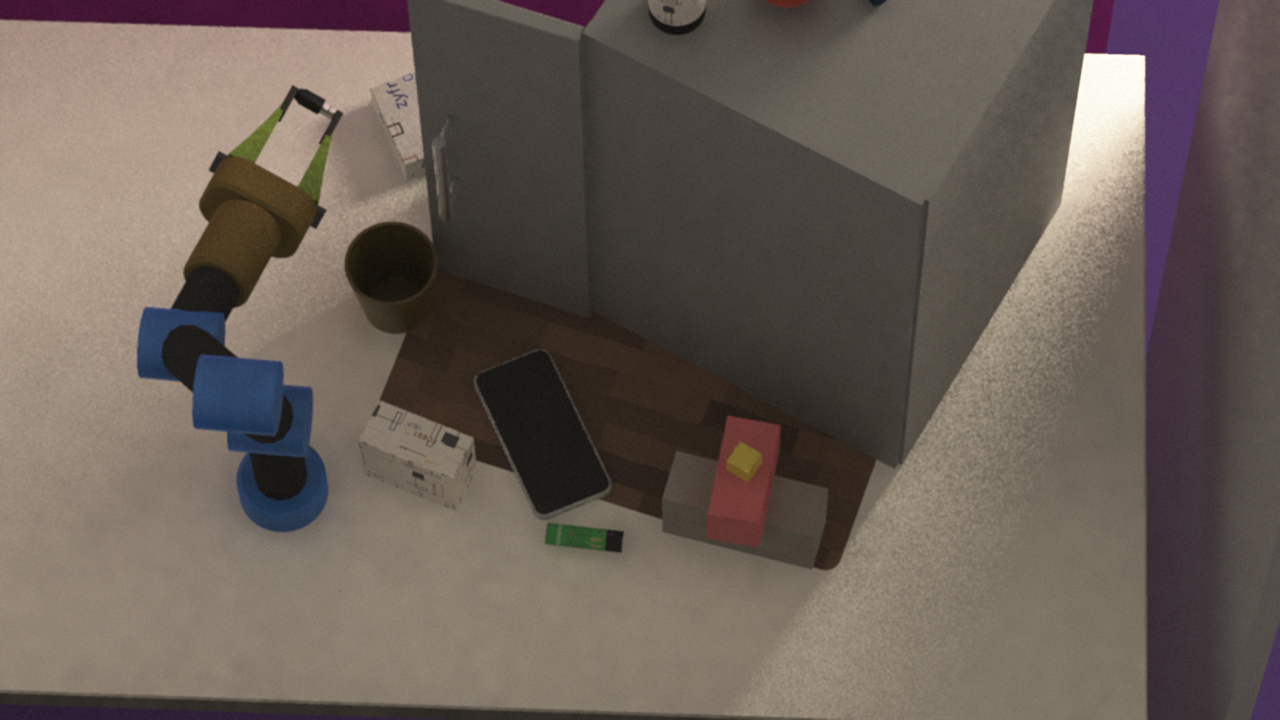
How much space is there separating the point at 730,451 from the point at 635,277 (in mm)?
183

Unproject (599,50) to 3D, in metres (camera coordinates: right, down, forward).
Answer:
(-0.031, -0.238, 3.724)

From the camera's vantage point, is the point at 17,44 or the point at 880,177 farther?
the point at 17,44

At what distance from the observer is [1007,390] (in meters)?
4.13

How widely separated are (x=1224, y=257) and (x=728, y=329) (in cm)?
42.3

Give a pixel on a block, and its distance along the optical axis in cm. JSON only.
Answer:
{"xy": [744, 461], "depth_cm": 394.5}

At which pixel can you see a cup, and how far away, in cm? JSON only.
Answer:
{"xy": [392, 275], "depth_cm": 417.2}

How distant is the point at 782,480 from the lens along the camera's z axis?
4.02m

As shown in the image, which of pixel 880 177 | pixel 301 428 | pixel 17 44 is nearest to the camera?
pixel 880 177

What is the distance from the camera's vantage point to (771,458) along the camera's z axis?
13.022ft

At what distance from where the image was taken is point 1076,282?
417.2cm

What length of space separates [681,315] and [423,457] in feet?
0.81

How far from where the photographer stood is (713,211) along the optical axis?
12.663 feet

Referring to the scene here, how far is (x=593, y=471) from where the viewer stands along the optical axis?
4.09 metres

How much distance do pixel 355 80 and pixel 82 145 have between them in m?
0.25

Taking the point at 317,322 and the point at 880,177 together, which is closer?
the point at 880,177

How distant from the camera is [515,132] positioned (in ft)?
12.76

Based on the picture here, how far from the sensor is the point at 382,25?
4.90 m

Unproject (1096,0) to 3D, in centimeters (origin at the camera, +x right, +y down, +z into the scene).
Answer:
(45.2, -35.6, 479.8)
